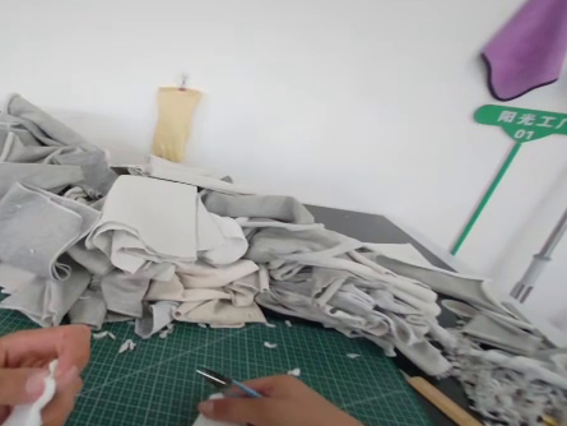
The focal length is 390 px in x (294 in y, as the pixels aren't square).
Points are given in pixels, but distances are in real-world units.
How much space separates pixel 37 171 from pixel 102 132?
75.1cm

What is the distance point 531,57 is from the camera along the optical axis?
1.25 m

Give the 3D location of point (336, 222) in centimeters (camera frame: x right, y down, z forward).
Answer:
(14.6, 3.4, 137.4)

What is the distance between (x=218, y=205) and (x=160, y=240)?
17.4cm

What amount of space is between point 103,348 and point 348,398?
0.29 meters

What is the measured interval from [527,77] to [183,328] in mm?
1269

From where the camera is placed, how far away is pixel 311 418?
32.6cm

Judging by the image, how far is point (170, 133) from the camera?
3.887ft

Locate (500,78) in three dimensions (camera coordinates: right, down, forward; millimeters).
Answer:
(567, -504, 1287)

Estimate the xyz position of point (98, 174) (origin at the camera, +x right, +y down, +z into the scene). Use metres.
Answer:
(-0.337, -0.094, 0.651)

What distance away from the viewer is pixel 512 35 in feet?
4.03

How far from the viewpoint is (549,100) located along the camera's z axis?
53.51 inches

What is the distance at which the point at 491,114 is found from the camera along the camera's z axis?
1378 millimetres

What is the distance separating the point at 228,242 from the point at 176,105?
795 mm

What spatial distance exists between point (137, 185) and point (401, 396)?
1.620ft

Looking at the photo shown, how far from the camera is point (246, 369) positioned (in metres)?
0.49

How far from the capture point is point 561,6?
3.869 ft

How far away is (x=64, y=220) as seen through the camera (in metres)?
0.47
